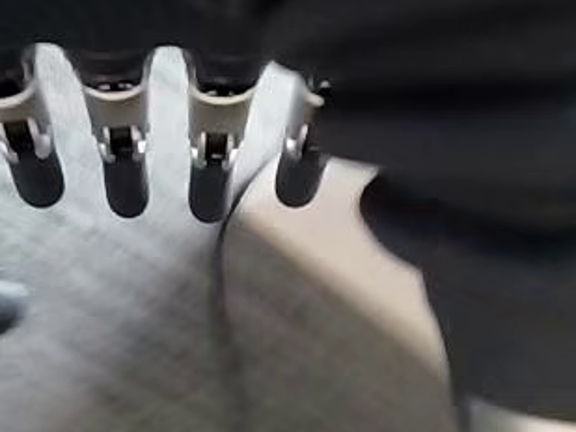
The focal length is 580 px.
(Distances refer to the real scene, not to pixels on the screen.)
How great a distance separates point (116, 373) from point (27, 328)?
0.100m

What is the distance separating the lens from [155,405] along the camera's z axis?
22.89 inches

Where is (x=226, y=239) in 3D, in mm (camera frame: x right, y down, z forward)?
(-67, 25, 631)

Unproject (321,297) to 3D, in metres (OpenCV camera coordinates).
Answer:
(0.038, 0.093, 0.670)

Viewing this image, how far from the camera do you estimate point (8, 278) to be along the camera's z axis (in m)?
0.538

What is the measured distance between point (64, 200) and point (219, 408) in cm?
27.4

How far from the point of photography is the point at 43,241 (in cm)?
55.6

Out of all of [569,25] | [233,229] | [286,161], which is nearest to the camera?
[569,25]

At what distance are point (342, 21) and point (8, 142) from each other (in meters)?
0.132

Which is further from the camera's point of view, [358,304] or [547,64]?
[358,304]

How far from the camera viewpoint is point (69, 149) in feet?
1.889

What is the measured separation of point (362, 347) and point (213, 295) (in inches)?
7.64

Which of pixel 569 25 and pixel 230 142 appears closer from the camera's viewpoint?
pixel 569 25

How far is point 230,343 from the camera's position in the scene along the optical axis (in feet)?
2.036

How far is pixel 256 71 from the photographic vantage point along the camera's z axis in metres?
0.119

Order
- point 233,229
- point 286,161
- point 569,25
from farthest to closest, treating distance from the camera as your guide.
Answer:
point 233,229 → point 286,161 → point 569,25

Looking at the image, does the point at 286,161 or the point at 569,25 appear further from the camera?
the point at 286,161

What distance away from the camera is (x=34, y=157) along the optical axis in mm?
163

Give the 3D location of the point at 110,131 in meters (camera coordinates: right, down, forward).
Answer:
(-0.049, -0.023, 0.162)

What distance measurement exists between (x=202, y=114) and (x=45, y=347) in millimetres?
481

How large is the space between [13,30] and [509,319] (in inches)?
2.43

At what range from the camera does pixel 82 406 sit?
552mm

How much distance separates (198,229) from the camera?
62.0 centimetres
